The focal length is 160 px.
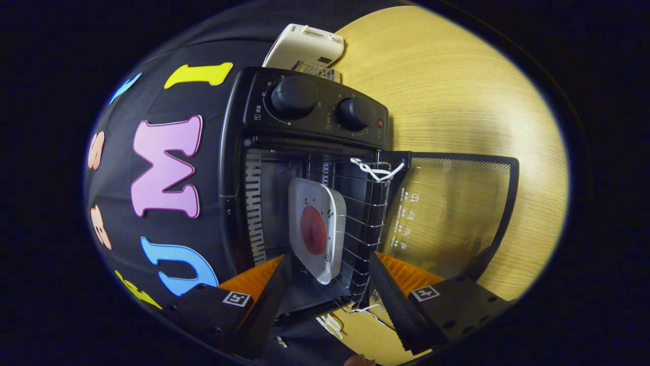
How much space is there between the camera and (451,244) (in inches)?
5.04

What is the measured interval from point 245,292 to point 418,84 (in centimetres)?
32.3

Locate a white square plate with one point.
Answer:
(330, 203)

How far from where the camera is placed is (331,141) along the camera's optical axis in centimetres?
15.7

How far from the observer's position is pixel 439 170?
0.153 m

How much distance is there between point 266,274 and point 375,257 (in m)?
0.095

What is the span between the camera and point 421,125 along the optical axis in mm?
172

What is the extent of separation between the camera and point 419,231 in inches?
6.52

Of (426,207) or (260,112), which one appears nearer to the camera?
(260,112)

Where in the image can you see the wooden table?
(457, 91)

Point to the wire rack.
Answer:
(366, 223)

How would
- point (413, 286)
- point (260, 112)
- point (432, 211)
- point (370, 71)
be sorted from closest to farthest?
point (413, 286)
point (260, 112)
point (432, 211)
point (370, 71)

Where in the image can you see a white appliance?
[304, 48]

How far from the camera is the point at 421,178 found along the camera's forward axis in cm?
17.3

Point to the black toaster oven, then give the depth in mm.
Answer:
(309,124), 138 mm

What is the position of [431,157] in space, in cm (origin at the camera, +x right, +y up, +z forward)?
(11.8, 3.7, 16.1)

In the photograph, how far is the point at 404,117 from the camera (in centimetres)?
19.3

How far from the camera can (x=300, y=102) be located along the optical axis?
0.390ft

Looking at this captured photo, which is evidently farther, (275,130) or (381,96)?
(381,96)

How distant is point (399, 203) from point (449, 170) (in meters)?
0.080

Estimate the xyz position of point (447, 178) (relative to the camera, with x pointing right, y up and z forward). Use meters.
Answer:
(0.129, 0.009, 0.145)

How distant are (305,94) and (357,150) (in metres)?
0.090
